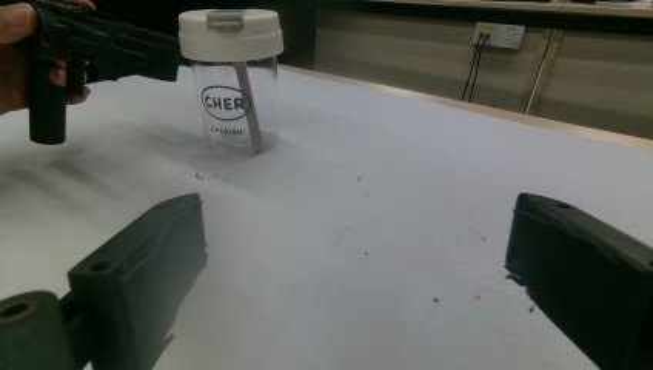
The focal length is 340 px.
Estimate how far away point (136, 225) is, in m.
0.075
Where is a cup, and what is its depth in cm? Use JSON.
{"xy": [230, 37], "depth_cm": 24.7}
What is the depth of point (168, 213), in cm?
8.0
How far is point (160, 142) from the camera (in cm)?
32.2
